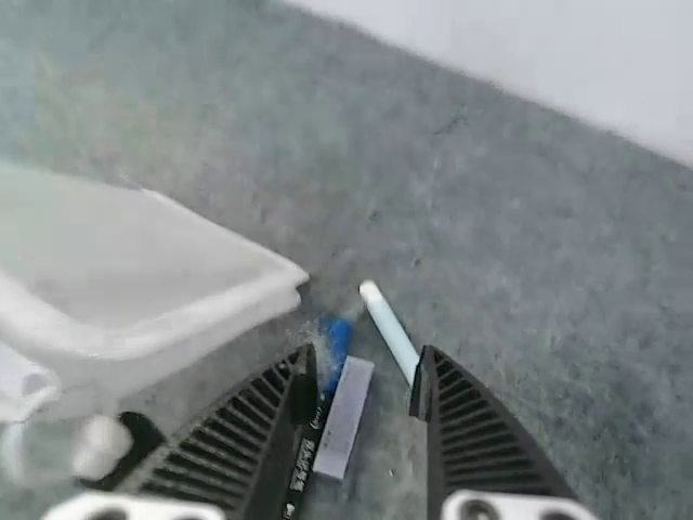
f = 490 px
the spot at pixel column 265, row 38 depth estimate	0.414 metres.
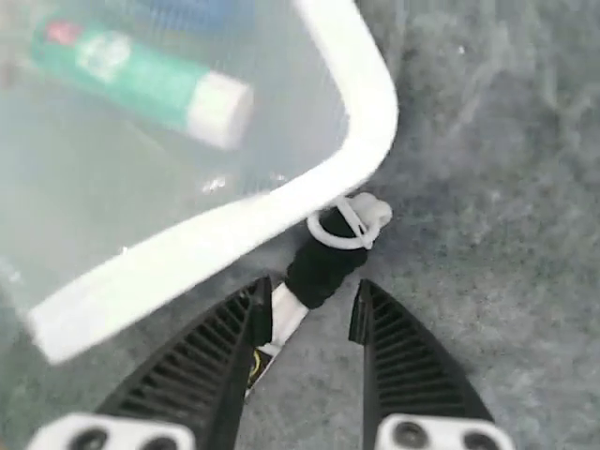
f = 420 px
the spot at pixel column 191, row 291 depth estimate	0.151 metres.
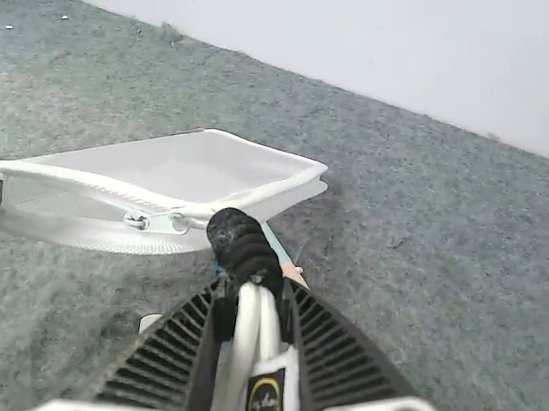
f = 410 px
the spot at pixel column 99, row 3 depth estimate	0.564 metres.
